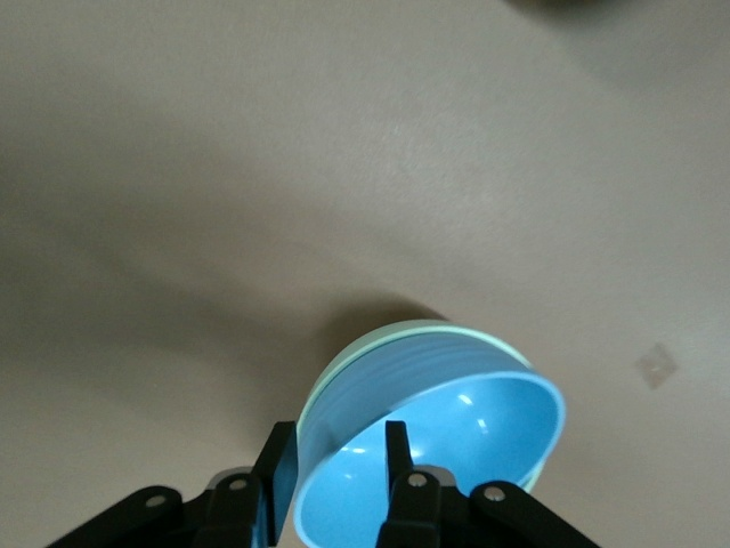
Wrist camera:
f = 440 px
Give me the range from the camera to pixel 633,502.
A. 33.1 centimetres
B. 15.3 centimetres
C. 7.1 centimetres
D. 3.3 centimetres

A

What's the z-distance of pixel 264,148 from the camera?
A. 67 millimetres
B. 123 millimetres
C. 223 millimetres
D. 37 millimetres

C

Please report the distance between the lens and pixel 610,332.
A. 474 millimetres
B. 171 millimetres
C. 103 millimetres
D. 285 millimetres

D

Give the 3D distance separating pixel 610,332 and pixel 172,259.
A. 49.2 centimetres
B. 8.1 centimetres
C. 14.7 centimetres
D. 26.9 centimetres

D

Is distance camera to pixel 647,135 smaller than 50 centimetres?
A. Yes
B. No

A

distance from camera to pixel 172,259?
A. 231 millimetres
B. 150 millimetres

A

